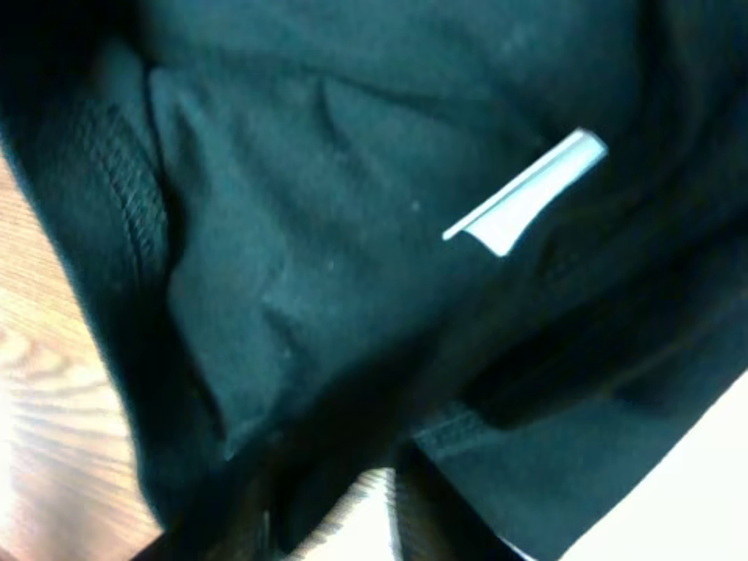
Forward gap along the gripper's pointing direction between gripper tips and the black garment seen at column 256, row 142? Reply in plain English.
Looking down the gripper's axis, the fingertips are behind the black garment by 101 millimeters.
Right or left: which way to slide the gripper toward the black garment? Reply in plain English.
Relative to the end effector, the black garment falls on the left.
In the wrist camera, up or down from the end effector centerline, how far is the black garment? Reply in plain English.
The tool-frame vertical offset from the gripper line to the black garment comes out to 42 millimeters up.
